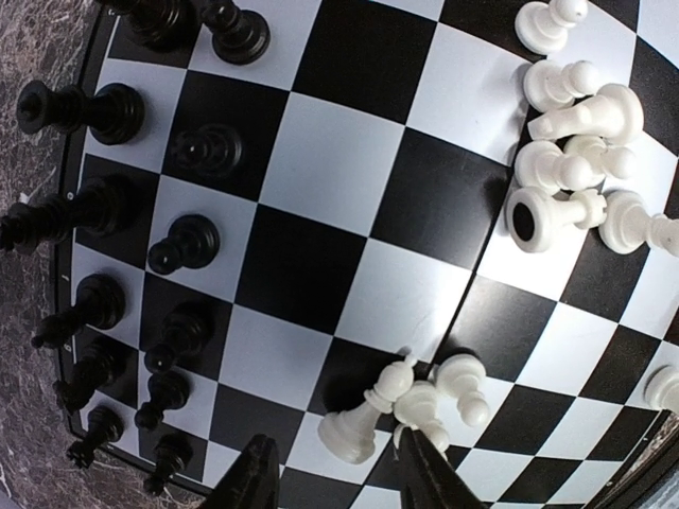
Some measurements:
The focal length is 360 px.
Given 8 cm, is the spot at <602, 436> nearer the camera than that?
no

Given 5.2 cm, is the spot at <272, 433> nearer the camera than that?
no

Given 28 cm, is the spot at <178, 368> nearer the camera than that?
yes

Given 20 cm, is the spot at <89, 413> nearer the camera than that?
yes

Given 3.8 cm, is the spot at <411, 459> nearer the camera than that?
no

